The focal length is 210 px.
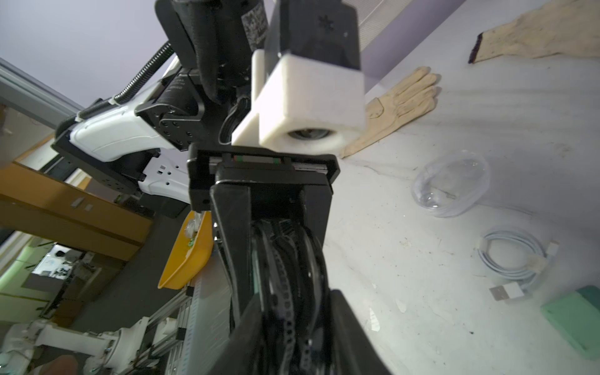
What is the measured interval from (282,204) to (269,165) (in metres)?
0.027

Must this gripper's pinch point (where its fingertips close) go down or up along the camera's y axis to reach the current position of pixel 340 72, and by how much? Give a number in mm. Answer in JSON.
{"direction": "up", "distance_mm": 84}

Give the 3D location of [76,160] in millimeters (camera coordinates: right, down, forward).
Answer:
(-317, -30, 302)

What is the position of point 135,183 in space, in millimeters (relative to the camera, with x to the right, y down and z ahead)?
(-274, 1, 358)

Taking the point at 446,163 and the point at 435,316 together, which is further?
the point at 446,163

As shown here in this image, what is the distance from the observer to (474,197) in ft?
0.961

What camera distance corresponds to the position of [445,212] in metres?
0.305

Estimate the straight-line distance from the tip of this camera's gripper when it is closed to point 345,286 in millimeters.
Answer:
314

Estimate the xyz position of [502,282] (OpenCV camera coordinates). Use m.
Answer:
(0.242, 0.109, 0.245)

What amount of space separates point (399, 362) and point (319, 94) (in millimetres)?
344

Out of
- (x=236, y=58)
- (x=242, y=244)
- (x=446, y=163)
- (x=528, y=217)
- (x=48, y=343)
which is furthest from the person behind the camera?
(x=48, y=343)

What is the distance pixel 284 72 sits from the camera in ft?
0.208

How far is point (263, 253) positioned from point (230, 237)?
1.08 inches

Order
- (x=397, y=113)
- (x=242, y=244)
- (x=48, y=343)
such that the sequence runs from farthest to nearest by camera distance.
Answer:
(x=48, y=343)
(x=397, y=113)
(x=242, y=244)

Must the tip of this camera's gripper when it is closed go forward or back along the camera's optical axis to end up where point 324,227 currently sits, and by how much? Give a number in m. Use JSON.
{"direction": "forward", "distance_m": 0.039}

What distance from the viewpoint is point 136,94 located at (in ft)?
0.842

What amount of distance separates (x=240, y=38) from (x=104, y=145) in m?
0.275

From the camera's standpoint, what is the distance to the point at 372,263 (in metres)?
0.359

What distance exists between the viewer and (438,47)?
49.5 centimetres

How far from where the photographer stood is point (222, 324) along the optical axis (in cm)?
54.7

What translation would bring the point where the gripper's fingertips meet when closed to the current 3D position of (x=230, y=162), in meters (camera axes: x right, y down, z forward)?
(-0.041, -0.063, 0.034)

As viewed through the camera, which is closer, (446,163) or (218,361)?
(218,361)

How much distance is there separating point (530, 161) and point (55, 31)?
2.985ft

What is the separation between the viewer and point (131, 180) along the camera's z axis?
0.353m

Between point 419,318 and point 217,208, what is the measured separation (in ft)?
1.013

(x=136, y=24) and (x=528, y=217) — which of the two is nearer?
(x=528, y=217)

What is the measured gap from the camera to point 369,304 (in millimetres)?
331
